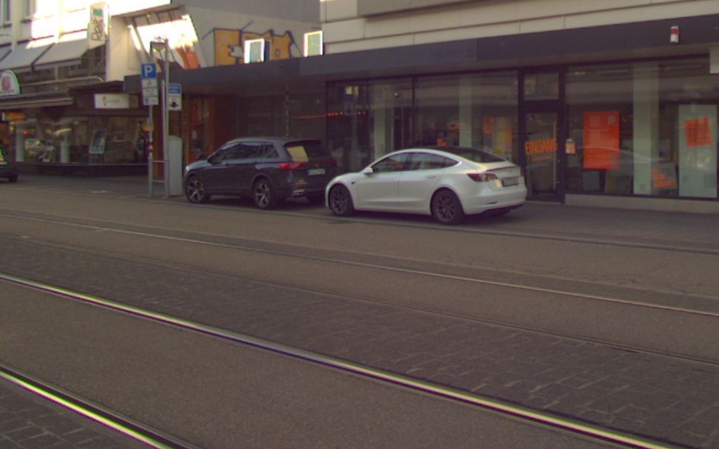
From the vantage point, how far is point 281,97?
1151 inches

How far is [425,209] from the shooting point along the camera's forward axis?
1582cm

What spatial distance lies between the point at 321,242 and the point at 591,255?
3.99 m

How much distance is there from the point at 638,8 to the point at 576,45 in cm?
221

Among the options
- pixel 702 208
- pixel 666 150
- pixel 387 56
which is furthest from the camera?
pixel 387 56

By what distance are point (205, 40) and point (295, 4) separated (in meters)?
4.63

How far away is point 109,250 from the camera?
419 inches

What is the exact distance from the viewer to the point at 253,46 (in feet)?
101

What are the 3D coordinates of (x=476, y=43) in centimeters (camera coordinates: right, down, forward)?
(257, -382, 1752)

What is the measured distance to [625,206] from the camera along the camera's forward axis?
1737 cm

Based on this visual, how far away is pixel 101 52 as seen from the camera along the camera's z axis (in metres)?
33.9

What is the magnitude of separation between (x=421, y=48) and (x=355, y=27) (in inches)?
182

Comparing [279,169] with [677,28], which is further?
[279,169]

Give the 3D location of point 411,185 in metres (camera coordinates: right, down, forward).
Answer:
(1.04, -0.73, 15.91)

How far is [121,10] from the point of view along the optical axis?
31.6 m

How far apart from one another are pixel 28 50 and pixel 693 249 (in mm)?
33584

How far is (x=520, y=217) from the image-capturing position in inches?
630

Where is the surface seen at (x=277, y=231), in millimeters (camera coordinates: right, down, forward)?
(-1346, 105, 13935)

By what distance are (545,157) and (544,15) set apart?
321 cm

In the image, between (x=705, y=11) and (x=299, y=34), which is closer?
(x=705, y=11)

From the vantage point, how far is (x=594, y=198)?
1786 cm

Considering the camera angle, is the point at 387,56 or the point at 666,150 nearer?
the point at 666,150

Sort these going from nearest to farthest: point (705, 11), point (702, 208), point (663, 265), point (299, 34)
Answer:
point (663, 265) < point (705, 11) < point (702, 208) < point (299, 34)
